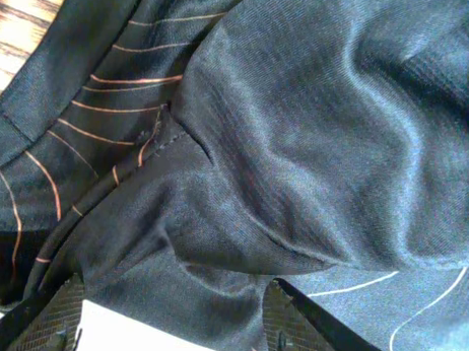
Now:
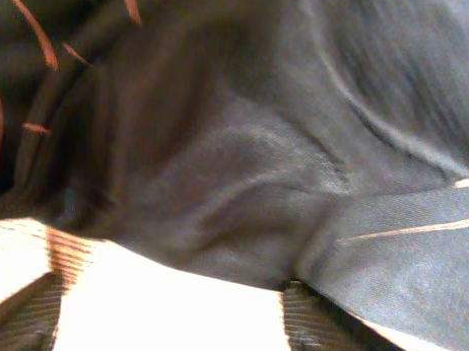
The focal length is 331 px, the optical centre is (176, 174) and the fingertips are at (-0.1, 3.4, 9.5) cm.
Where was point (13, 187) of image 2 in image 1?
[27, 284]
